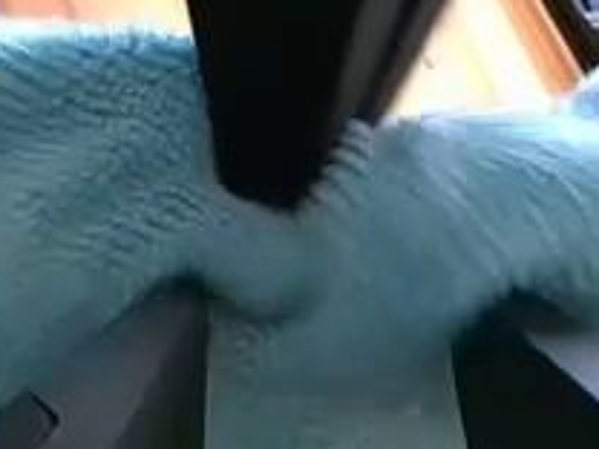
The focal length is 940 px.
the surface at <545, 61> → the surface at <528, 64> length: 15 millimeters
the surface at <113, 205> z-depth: 108 millimeters
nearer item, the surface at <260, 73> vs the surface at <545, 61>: The surface at <260, 73>
